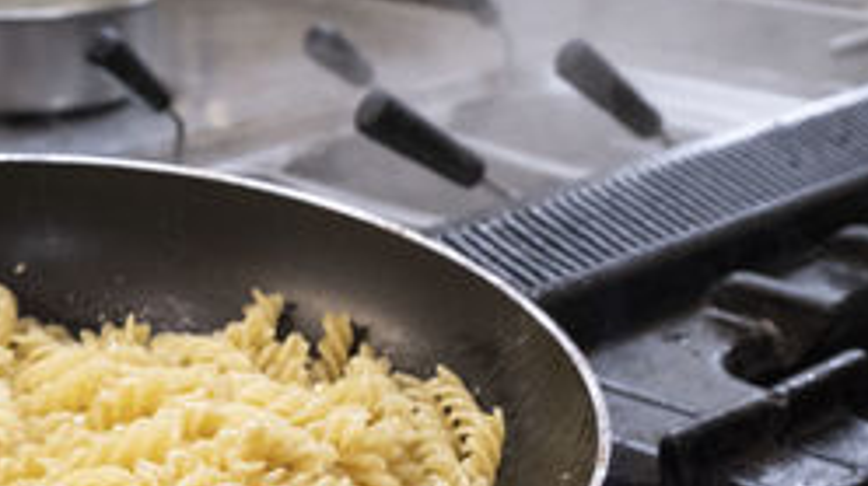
Of the stainless steel saucepan near (33, 36) and the kitchen utensil handle near (418, 138), the lower depth value goes to the kitchen utensil handle.
A grasp on the kitchen utensil handle near (418, 138) requires a jaw opening of about 0.03 m.
In the real scene, the stainless steel saucepan near (33, 36) and the kitchen utensil handle near (418, 138) are separated by 0.48 m, point to point.
